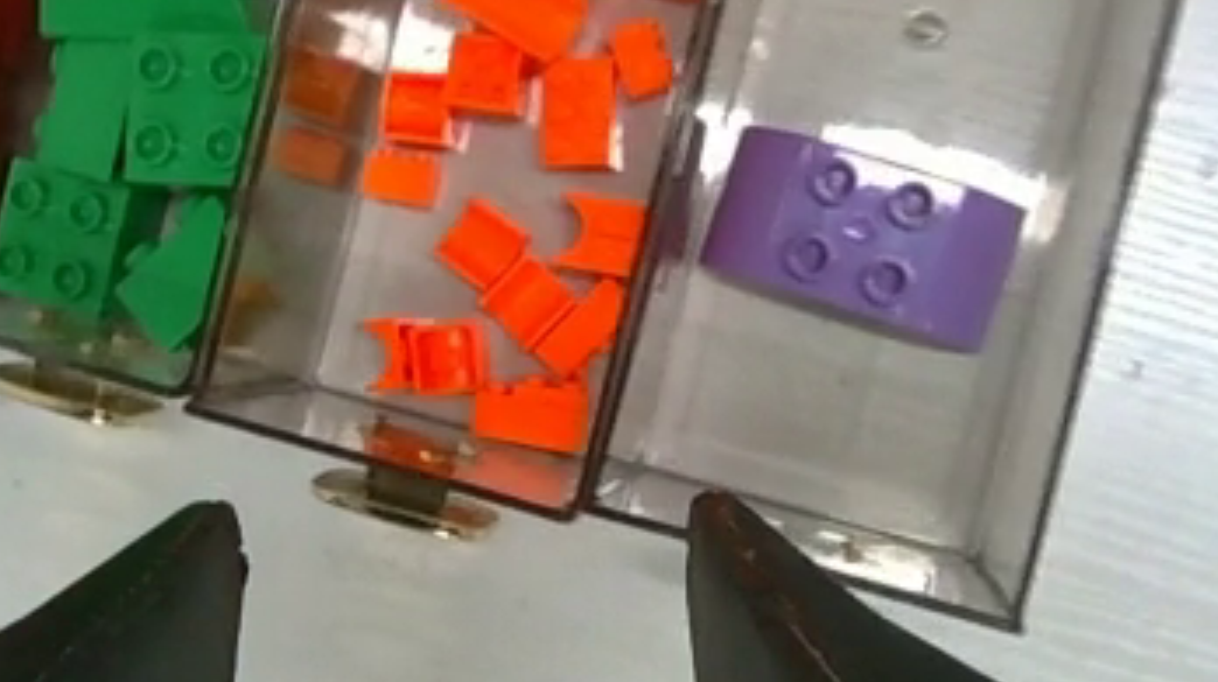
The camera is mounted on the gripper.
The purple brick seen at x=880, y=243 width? It measures about 3.2 centimetres.
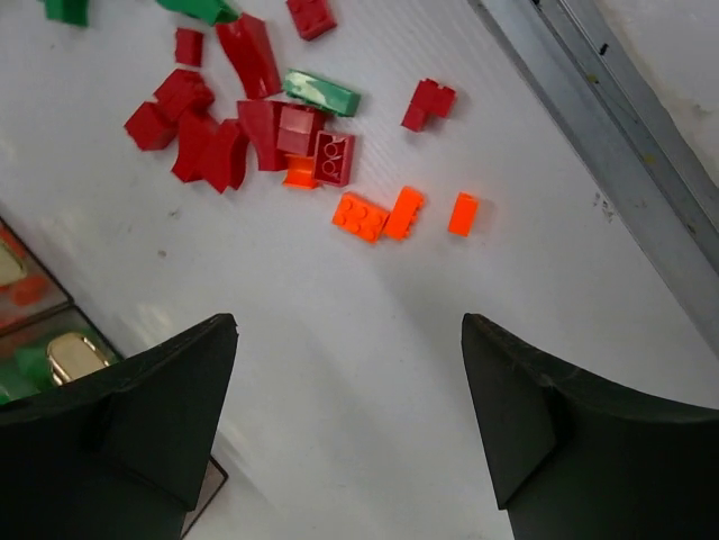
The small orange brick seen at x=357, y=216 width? It measures about 2.3 centimetres.
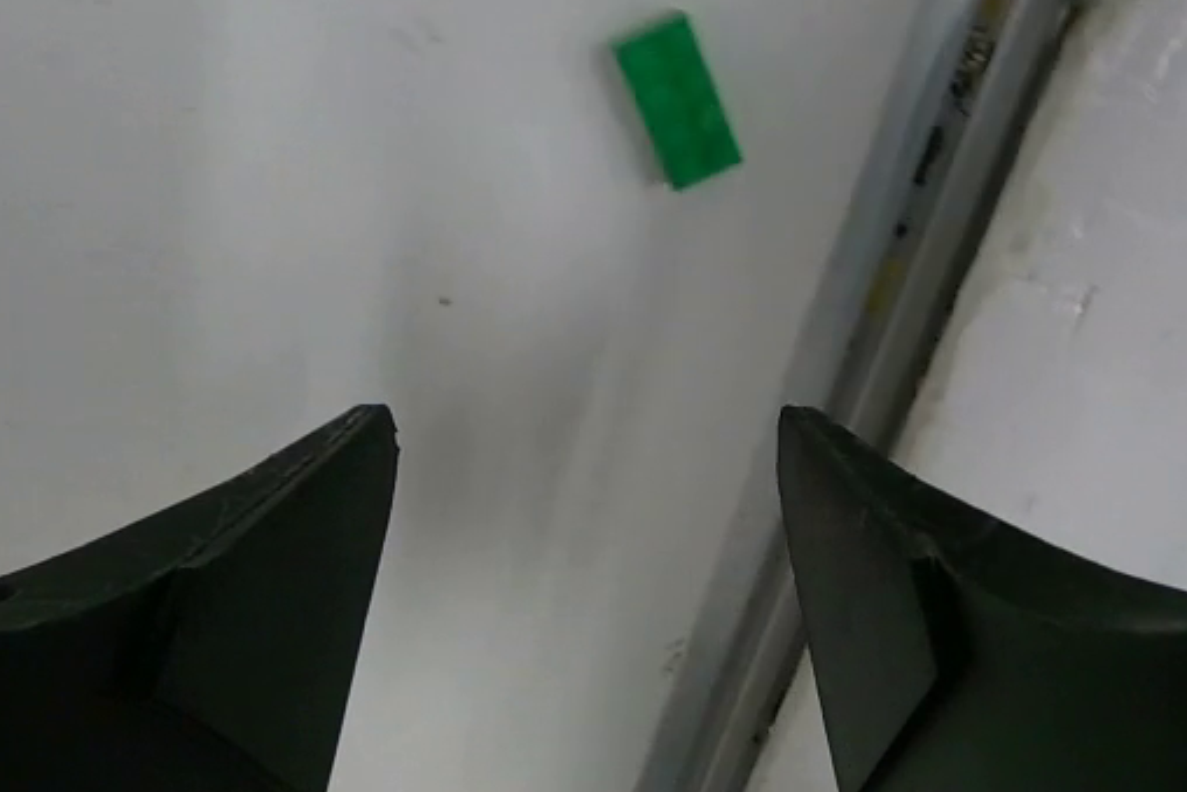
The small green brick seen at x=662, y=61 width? It measures about 1.5 centimetres.
